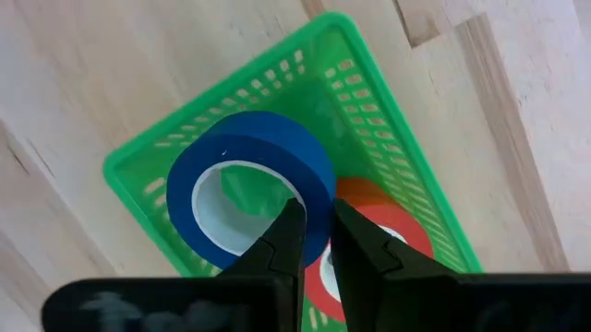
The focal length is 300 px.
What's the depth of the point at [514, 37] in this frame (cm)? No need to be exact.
Approximately 17 cm.

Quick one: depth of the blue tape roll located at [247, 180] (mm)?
Looks like 177 mm.

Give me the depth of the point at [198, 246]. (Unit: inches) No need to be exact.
The point at [198, 246] sits about 5 in away.

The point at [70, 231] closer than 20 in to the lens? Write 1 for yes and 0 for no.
1

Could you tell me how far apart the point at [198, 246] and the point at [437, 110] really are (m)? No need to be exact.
Approximately 0.15 m.

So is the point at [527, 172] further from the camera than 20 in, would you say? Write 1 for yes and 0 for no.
0

